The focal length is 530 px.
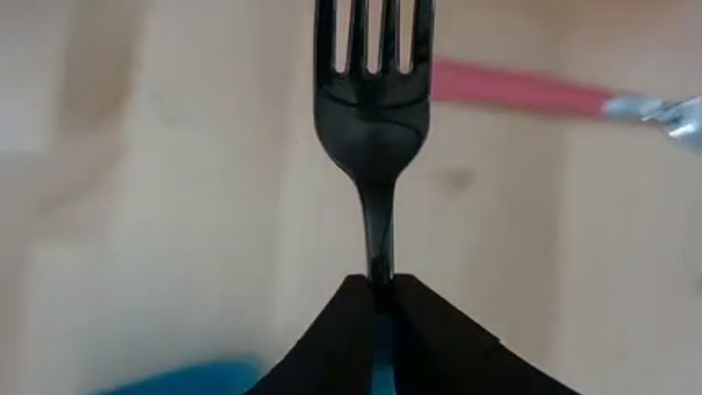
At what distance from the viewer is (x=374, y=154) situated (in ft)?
0.37

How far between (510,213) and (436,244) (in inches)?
1.54

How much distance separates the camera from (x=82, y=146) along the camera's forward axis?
290mm

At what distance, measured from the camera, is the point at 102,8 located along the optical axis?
0.30 m

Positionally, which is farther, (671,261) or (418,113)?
(671,261)

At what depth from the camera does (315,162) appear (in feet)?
0.91

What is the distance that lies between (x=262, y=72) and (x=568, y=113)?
0.524 feet

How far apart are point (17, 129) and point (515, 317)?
0.953 ft

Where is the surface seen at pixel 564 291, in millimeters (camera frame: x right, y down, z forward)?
(102, 45, 258)

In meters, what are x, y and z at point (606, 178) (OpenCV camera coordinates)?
(0.124, -0.009, 0.263)

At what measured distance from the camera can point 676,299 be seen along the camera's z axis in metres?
0.25

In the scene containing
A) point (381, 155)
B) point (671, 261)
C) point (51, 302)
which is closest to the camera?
point (381, 155)

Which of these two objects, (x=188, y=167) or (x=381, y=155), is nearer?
(x=381, y=155)

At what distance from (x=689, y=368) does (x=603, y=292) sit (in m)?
0.05

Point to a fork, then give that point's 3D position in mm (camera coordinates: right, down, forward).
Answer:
(371, 85), at (4, -24, 115)

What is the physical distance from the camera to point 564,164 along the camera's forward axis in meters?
0.27

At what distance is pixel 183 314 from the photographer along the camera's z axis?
0.897 ft

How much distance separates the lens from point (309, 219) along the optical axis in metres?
0.27
